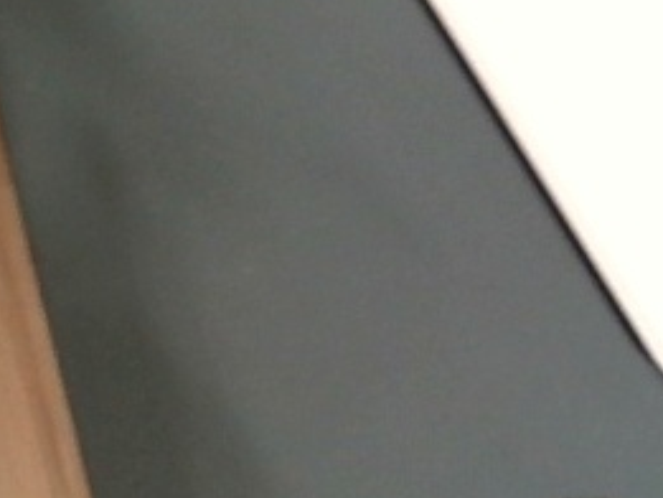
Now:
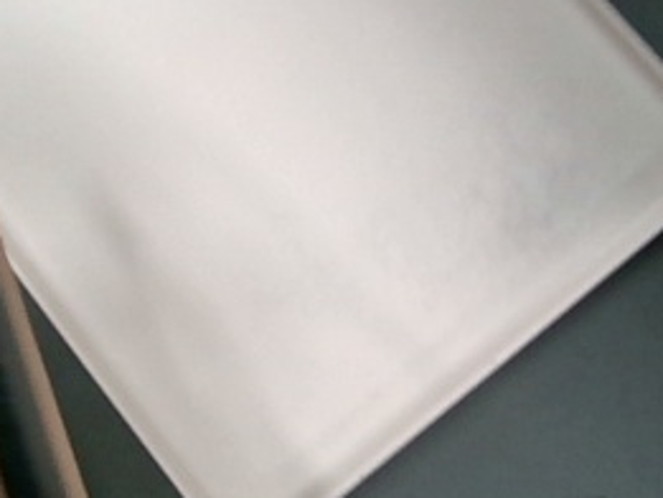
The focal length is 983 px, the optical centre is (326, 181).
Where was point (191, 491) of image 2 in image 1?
[638, 339]
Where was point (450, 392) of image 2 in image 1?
out of view
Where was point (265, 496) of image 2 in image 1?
out of view
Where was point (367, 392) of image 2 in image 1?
out of view
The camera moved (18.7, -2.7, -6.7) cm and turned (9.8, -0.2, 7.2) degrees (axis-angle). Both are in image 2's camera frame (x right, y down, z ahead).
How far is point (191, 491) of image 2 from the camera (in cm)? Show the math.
Match in image 1: (638, 339)
Lens distortion: small
With the camera's turn undone = (638, 339) rotated by (-9.8, 0.2, -7.2) degrees = (683, 475)
Parallax in x = 683 - 191 = 492 px
Pixels from centre = 683 - 326 = 357 px
Depth = (focal length * move right - pixels from centre * move ahead) / parallax = (983 * 18.7 - 357 * (-6.7)) / 492 = (18382.1 - (-2391.9)) / 492 = 20774 / 492 = 42.2 cm
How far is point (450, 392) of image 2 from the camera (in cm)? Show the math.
Match in image 1: out of view, so can't triangulate
Depth by eye: about 41.2 cm
